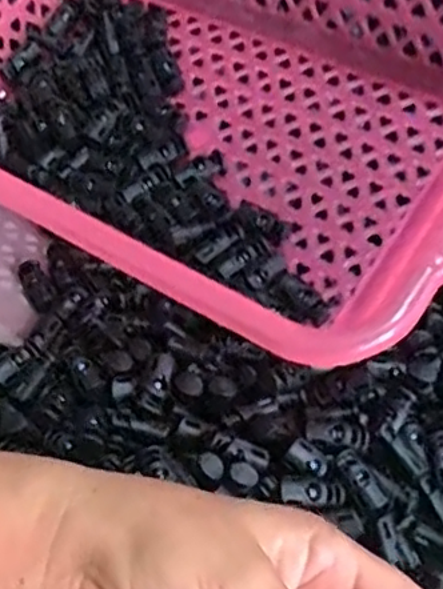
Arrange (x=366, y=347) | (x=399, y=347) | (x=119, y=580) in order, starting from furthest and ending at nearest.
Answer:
(x=399, y=347) → (x=366, y=347) → (x=119, y=580)

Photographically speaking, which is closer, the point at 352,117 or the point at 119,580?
the point at 119,580

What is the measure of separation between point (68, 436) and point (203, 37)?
0.816 feet

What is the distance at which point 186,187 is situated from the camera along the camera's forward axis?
384mm

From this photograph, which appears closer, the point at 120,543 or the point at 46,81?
the point at 120,543

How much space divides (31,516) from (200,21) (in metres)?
0.310

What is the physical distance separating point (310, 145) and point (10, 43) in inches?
7.49

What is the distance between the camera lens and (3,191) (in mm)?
315

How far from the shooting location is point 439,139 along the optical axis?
0.388 m

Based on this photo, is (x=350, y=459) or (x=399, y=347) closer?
(x=350, y=459)

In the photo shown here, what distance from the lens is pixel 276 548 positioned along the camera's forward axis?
9.61 inches

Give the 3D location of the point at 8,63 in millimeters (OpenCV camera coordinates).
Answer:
(-126, -135, 444)

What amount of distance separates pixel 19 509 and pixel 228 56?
0.946 ft

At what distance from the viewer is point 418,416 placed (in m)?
0.344

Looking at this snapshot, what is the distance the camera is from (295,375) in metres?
0.342

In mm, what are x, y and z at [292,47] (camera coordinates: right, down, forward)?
(38, -135, 432)

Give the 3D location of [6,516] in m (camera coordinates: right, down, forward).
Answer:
(-0.074, 0.076, 0.243)

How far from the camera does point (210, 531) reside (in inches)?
9.08

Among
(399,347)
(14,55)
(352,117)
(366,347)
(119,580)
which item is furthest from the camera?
(14,55)

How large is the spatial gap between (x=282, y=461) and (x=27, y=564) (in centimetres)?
12.1

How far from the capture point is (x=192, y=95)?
0.424 metres

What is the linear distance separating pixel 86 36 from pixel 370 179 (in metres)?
0.186

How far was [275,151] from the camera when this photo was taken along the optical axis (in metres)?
0.399
